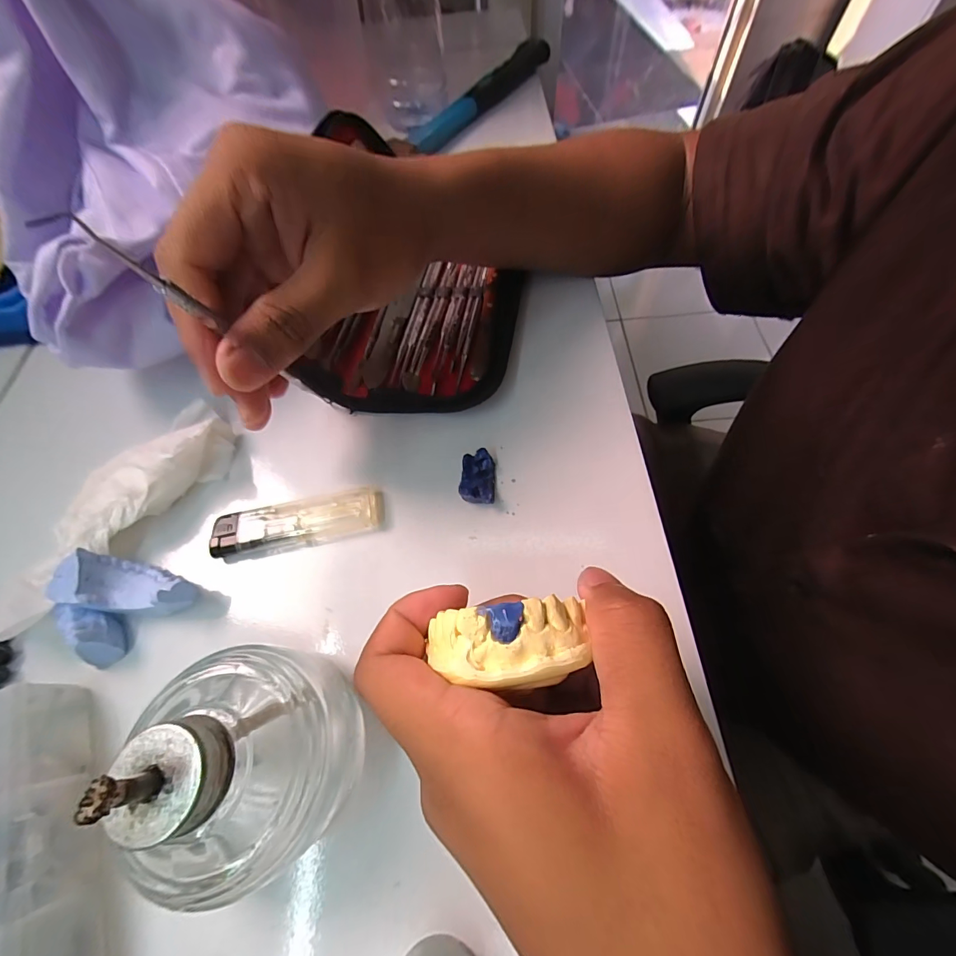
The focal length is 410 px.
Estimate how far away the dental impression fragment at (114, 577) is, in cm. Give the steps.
Opposite edges: (52, 576), (200, 596)
Actual size ≈ 7.0 cm
Apparent size = √((200 − 52)² + (596 − 576)²) = 149 px
Distance from the camera = focal length × actual size ÷ apparent size = 410 × 7.0 ÷ 149 = 19.3 cm
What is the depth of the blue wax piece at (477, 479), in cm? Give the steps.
Opposite edges: (479, 448), (478, 504)
Actual size ≈ 3.0 cm
Apparent size = √((479 − 478)² + (504 − 448)²) = 56 px
Distance from the camera = focal length × actual size ÷ apparent size = 410 × 3.0 ÷ 56 = 22.0 cm
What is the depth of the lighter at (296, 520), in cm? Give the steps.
Opposite edges: (209, 541), (384, 508)
Actual size ≈ 9.2 cm
Apparent size = √((384 − 209)² + (541 − 508)²) = 178 px
Distance from the camera = focal length × actual size ÷ apparent size = 410 × 9.2 ÷ 178 = 21.2 cm
